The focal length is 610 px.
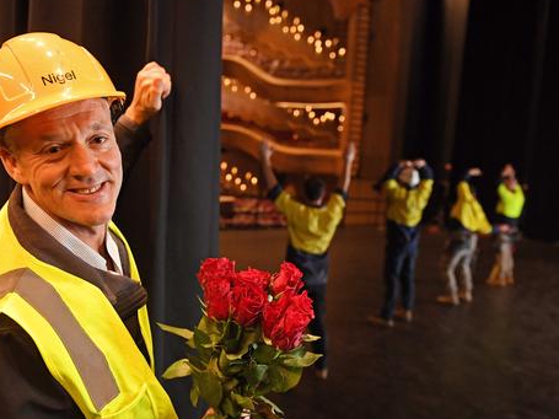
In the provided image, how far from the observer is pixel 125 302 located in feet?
4.65

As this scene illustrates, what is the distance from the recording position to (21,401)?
3.71 feet

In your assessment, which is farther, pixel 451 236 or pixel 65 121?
pixel 451 236

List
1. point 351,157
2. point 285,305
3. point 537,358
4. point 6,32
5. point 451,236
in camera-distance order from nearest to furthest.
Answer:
point 285,305, point 6,32, point 351,157, point 537,358, point 451,236

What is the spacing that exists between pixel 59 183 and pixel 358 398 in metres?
3.98

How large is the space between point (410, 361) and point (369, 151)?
518 inches

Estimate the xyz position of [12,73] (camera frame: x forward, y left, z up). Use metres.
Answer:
(1.30, 0.57, 0.29)

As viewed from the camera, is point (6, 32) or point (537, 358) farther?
point (537, 358)

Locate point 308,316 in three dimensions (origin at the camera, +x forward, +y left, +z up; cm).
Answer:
(127, -6, -22)

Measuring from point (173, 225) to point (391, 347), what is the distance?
421 cm

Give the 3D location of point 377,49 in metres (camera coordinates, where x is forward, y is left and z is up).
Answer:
(18.14, -2.91, 4.72)

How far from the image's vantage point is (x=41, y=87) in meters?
1.29

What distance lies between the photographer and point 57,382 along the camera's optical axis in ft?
3.89

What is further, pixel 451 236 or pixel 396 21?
pixel 396 21

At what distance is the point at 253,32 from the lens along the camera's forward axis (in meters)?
18.7

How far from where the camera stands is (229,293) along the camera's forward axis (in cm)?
127

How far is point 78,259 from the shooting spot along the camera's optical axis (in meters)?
1.36

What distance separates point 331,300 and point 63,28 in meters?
5.83

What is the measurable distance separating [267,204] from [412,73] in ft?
15.0

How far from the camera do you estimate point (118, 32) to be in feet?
8.12

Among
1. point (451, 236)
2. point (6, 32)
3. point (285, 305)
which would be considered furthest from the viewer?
point (451, 236)

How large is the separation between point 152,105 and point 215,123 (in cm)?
46

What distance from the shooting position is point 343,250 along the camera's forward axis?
11.5 m
